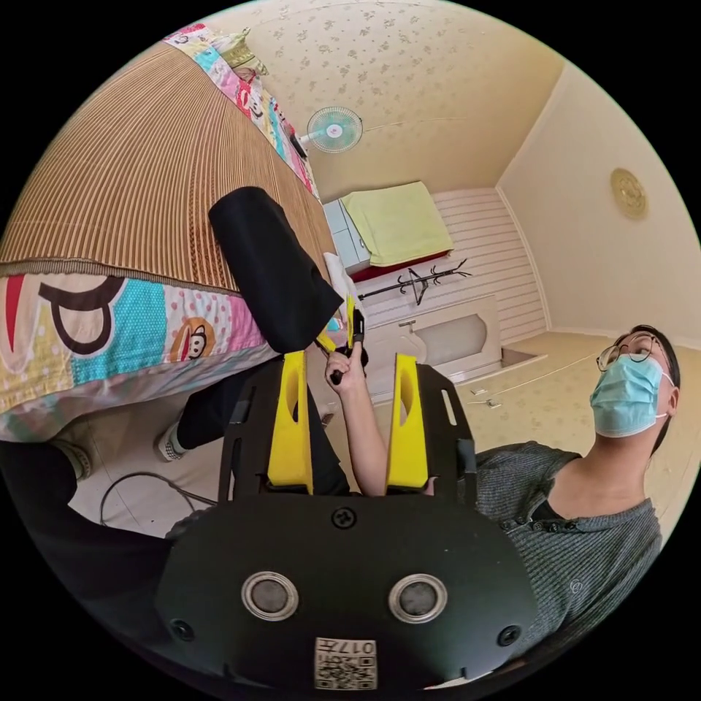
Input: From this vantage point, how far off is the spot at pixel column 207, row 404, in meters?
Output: 0.5 m
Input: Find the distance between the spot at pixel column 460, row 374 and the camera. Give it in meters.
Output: 2.4 m
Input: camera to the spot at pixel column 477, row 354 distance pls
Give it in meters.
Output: 2.4 m
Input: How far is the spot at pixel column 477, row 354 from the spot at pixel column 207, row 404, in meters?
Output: 2.7 m
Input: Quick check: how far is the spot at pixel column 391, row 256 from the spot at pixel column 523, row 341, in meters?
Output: 2.1 m
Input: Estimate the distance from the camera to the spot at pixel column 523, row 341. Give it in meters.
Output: 2.2 m
